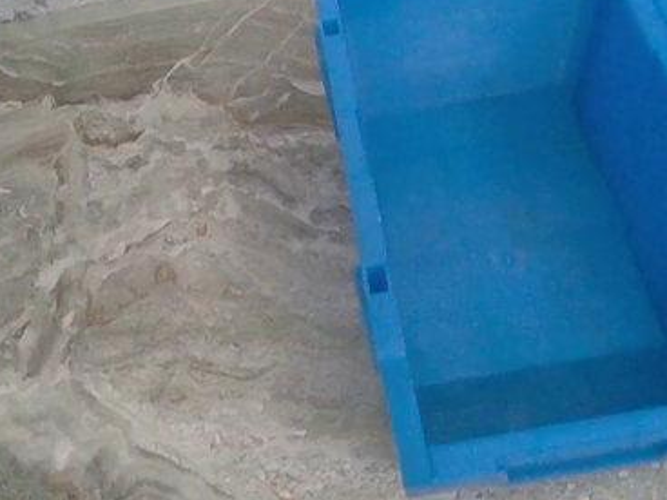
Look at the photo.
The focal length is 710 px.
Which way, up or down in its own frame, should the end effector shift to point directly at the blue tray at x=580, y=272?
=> down
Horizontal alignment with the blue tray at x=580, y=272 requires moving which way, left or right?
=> right
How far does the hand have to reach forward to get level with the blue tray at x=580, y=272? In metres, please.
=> roughly 0.250 metres
